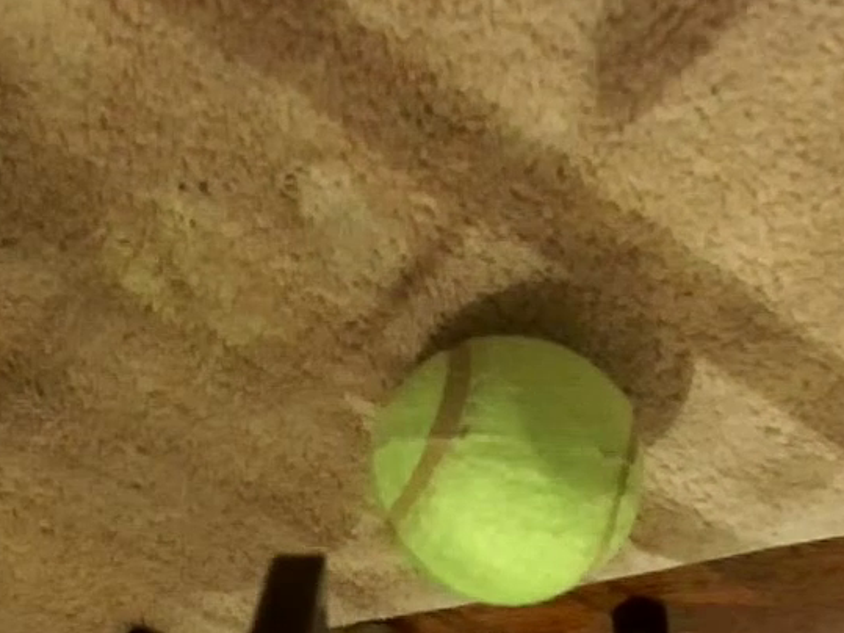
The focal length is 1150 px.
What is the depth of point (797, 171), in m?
0.245
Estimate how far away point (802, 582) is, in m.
0.342
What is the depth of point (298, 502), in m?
0.323
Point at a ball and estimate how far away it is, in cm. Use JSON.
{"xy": [508, 472], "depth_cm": 24.2}
